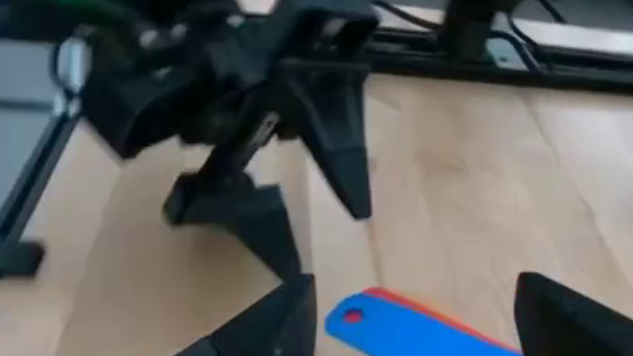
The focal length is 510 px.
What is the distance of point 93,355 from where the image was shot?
0.28 metres

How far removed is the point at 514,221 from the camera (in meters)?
0.39

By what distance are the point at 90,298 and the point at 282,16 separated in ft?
0.65

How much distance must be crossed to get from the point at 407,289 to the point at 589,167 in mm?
246

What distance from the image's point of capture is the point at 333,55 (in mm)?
249

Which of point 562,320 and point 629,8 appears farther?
point 629,8

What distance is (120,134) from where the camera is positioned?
0.26 m

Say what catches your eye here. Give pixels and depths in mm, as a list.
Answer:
- blue handle (408, 344): 226 mm

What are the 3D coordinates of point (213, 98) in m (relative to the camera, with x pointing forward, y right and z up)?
(0.274, -0.053, 0.041)

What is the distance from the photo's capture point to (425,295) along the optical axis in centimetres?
32.4

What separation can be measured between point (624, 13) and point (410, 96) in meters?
3.41

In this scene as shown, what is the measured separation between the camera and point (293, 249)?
30.5cm

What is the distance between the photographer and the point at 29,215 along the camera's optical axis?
34.7cm

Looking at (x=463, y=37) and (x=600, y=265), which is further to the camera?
(x=463, y=37)

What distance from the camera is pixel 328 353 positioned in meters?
0.29

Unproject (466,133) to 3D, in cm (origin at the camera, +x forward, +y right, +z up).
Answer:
(47.4, 14.3, 4.2)

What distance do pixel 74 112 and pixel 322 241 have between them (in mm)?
238
